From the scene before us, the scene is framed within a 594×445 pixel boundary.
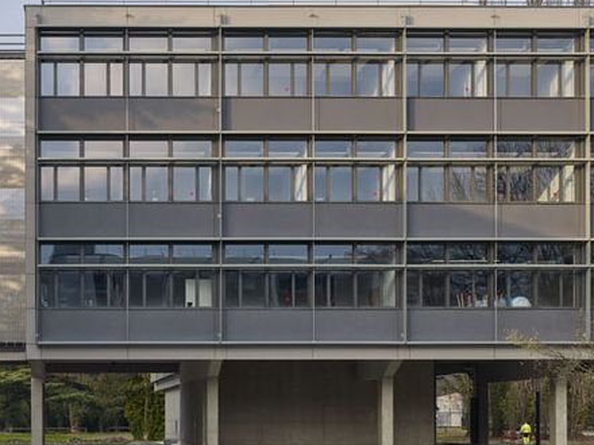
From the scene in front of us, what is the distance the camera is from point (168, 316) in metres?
47.2

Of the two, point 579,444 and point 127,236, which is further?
point 579,444

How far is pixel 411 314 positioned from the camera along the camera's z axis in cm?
4746

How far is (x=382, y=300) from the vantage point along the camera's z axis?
156 feet

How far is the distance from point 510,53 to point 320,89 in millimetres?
5916

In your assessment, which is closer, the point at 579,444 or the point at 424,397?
the point at 424,397

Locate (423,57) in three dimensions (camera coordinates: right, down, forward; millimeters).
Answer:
(3827, -5013, 47519)

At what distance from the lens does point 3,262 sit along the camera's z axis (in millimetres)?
49281

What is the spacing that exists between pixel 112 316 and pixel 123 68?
7.49 metres

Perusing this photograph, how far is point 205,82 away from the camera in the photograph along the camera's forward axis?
47468mm

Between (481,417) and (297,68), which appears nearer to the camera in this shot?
(297,68)

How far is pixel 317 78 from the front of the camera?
47572mm

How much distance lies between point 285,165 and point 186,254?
401 cm

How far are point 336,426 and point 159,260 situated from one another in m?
8.64

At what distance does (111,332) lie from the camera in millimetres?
47237

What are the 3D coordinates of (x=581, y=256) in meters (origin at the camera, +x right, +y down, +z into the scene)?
(8.63, 1.05, 47.61)

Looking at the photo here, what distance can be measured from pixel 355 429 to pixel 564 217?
1001 centimetres

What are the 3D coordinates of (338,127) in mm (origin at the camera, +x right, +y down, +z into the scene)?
(1247, -2881, 47481)

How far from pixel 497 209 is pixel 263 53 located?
8502mm

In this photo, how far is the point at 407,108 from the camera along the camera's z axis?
155 feet

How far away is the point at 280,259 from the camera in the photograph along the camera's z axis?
4738 centimetres
